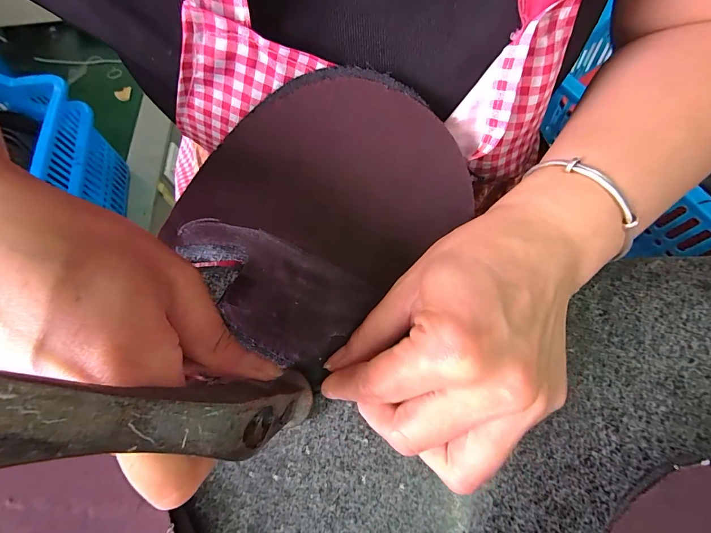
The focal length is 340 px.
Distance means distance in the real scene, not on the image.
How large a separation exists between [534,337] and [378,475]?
0.11 m

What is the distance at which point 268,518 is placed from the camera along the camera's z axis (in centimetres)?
16.8

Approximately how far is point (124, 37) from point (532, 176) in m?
0.21

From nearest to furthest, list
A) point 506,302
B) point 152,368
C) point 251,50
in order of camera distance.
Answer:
point 152,368, point 506,302, point 251,50

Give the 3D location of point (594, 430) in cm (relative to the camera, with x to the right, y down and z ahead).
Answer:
(12.6, 8.6, 17.7)

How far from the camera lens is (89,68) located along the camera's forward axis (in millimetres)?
1628

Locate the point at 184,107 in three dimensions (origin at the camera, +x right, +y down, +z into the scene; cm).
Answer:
(-9.2, -8.6, 18.2)

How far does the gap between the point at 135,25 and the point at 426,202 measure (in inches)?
6.44

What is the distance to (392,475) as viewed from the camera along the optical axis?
173 mm

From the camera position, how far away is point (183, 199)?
0.22m

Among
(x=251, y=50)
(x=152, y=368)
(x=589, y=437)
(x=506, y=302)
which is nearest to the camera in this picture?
(x=152, y=368)

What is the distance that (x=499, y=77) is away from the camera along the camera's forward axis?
0.533 ft

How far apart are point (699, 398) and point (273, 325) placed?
23.7cm

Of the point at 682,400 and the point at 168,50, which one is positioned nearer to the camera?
the point at 168,50

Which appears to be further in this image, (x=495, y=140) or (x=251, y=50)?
(x=495, y=140)

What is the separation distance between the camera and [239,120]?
0.18 meters

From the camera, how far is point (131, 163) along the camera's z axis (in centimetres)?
95.3

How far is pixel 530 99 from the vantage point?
17.8 cm

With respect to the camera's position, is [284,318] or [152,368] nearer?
[152,368]

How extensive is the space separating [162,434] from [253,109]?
0.503 feet

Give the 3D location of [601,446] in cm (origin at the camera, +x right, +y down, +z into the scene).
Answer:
(12.7, 9.3, 17.4)

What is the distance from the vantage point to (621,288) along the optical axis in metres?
0.21

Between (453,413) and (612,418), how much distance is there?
11.3cm
